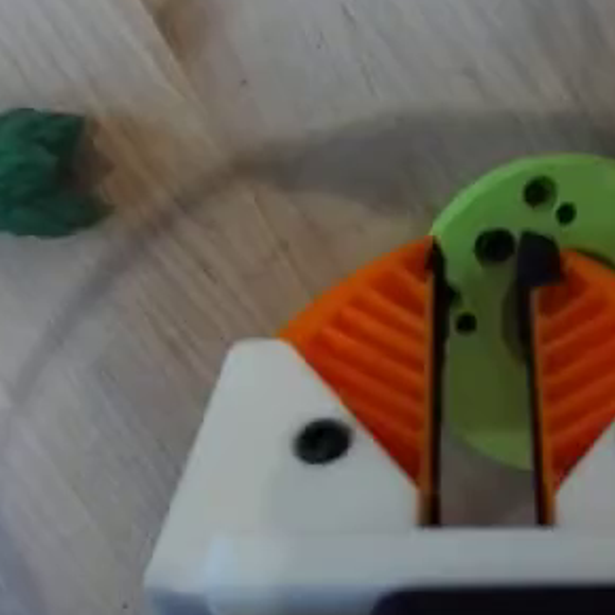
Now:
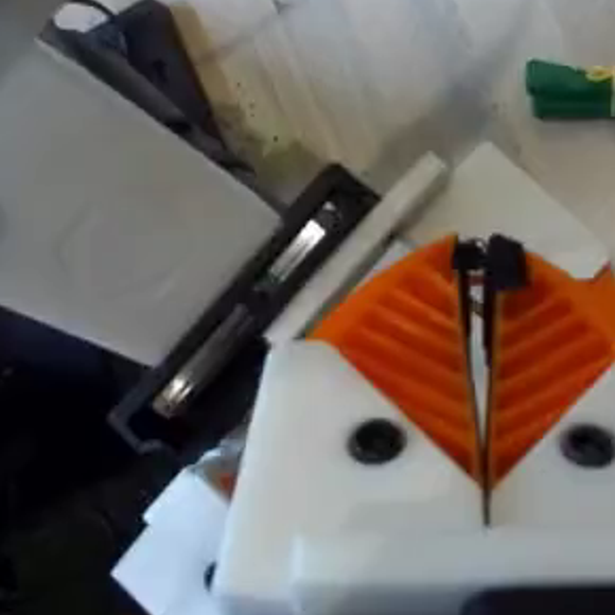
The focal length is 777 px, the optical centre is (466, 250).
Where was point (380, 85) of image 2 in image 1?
out of view
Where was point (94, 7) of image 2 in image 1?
out of view
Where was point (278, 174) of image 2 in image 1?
out of view
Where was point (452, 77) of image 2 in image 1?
out of view
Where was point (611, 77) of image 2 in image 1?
out of view
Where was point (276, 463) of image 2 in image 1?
on the gripper
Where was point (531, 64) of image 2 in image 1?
out of view
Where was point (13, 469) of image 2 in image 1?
out of view
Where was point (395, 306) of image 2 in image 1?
on the gripper
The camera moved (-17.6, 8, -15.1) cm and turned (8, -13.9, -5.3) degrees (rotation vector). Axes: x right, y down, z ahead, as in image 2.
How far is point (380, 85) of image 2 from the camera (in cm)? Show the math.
In image 1: out of view, so can't triangulate
Depth ≈ 42.6 cm
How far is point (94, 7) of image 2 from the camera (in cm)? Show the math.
In image 1: out of view, so can't triangulate
Depth ≈ 46.1 cm
